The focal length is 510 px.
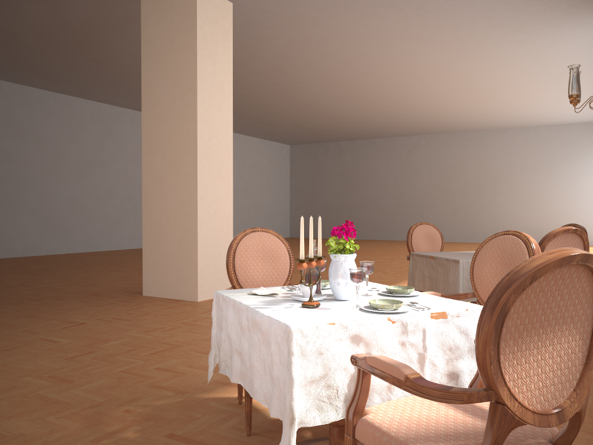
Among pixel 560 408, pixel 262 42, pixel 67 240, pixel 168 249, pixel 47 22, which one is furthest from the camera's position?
pixel 67 240

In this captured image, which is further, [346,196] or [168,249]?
[346,196]

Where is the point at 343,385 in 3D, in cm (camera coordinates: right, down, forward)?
(15, 48, 158)

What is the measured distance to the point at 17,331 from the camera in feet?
14.4

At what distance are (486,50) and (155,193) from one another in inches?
264

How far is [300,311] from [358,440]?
449 millimetres

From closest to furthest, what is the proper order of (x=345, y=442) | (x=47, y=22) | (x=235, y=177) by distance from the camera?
(x=345, y=442), (x=47, y=22), (x=235, y=177)

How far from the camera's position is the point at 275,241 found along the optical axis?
2.84m

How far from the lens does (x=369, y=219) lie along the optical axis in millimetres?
20496

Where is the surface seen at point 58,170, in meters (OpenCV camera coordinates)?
(-5.93, -1.44, 12.77)

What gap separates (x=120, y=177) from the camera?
14433 millimetres

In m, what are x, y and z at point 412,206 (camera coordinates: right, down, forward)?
(4.41, -0.85, 19.59)

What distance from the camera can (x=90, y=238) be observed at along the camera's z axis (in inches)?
536

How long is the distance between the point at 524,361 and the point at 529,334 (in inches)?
2.5

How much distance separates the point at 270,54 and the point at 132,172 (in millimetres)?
6899

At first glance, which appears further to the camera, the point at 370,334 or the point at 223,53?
the point at 223,53

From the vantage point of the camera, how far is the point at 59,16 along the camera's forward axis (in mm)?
7797

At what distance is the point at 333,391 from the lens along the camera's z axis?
5.12 feet

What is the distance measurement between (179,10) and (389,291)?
5053 mm

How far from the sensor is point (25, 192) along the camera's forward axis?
12.1 m

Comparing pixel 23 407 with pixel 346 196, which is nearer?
pixel 23 407

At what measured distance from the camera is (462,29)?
833 cm

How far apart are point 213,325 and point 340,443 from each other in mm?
698
